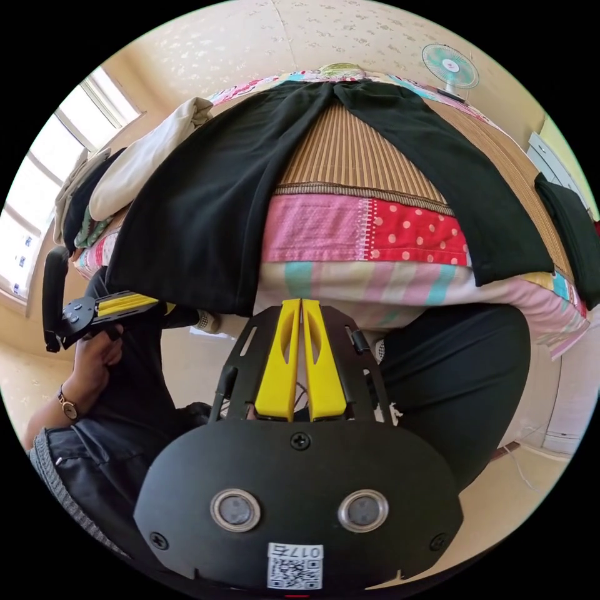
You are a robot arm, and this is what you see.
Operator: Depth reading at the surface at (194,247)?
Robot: The distance between the lens and the surface at (194,247) is 177 mm.
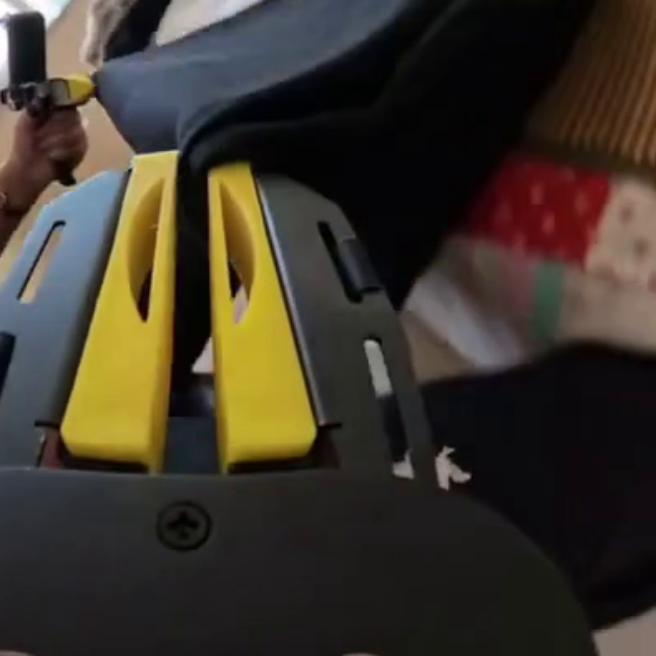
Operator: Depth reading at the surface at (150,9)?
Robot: The distance between the lens and the surface at (150,9) is 652 mm.
